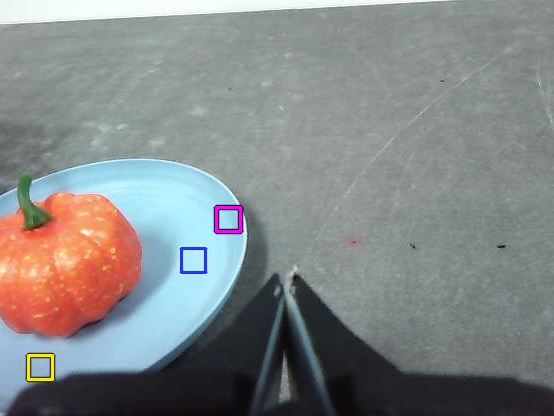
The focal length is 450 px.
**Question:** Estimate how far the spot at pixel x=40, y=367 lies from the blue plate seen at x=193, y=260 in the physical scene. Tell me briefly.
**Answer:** roughly 100 mm

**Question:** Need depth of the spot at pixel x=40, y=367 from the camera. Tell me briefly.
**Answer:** 241 mm.

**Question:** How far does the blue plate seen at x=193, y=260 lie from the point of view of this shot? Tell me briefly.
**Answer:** About 292 mm.

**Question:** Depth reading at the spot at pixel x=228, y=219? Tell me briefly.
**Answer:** It's 303 mm away.

